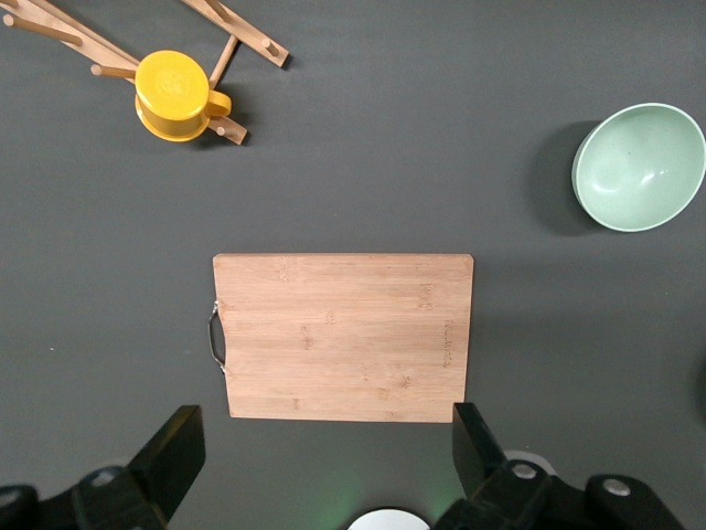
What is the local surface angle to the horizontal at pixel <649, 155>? 32 deg.
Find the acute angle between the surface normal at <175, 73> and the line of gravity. 28 deg.
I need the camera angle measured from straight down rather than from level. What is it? 15 deg.
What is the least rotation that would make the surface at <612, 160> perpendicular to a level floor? 87 deg.
